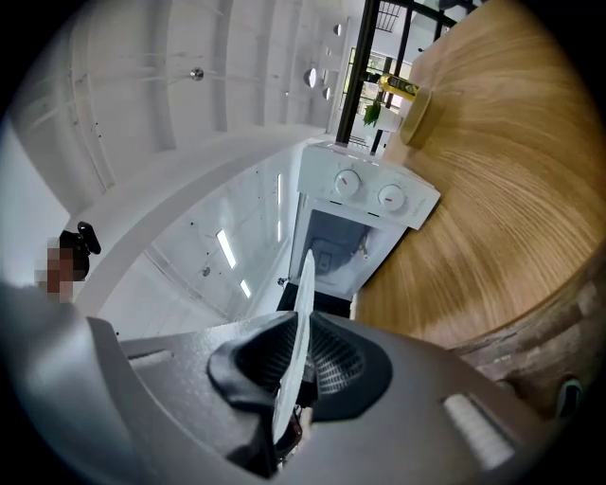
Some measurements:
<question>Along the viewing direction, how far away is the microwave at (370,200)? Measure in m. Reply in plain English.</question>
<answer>It's 0.2 m away.</answer>
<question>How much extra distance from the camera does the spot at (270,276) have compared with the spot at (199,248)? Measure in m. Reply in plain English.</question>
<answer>Depth difference is 2.7 m.</answer>
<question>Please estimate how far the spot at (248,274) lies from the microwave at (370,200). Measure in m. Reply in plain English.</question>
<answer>~5.4 m</answer>
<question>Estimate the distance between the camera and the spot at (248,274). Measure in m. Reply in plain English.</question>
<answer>Somewhere near 5.0 m.</answer>
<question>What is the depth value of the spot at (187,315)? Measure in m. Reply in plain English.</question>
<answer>About 2.7 m.</answer>
